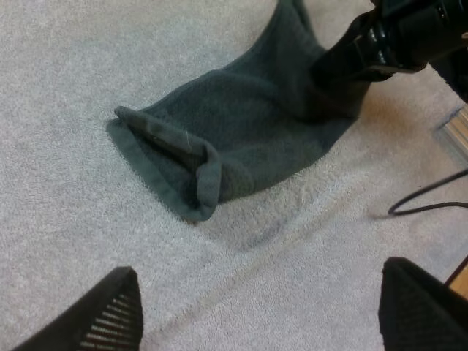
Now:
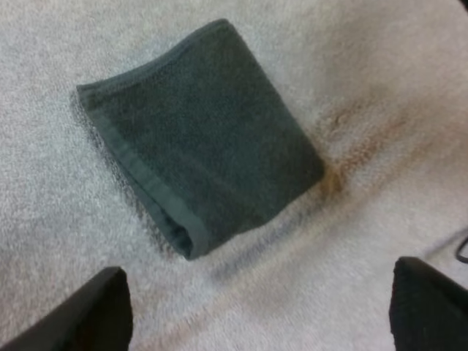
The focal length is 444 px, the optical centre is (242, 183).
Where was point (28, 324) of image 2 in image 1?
[52, 316]
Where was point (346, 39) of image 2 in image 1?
hidden
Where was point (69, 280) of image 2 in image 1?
[85, 279]
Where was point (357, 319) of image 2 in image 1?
[334, 311]
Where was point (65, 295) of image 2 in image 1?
[81, 292]
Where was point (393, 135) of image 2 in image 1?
[357, 157]
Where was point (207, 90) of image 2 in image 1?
[194, 127]
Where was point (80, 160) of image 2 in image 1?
[91, 185]
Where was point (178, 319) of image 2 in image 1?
[176, 310]
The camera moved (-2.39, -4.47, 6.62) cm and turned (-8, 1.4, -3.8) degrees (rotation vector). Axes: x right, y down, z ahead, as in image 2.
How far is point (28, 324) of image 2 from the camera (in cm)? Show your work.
In image 1: (52, 316)
Lens distortion: small
Without the rotation = (52, 316) rotated by (8, -1.4, 3.8) degrees = (39, 239)
Disparity in y = 239 - 324 = -85 px
Pixels from centre = 239 - 183 = 56 px
Depth = (focal length * move down - pixels from centre * move ahead) / disparity = (444 * (-4.47) - 56 * 6.62) / (-85) = (-1984.68 - 370.72) / (-85) = -2355.4 / (-85) = 27.7 cm
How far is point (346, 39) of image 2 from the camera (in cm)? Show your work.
In image 1: hidden, so can't triangulate
Depth: about 43.6 cm
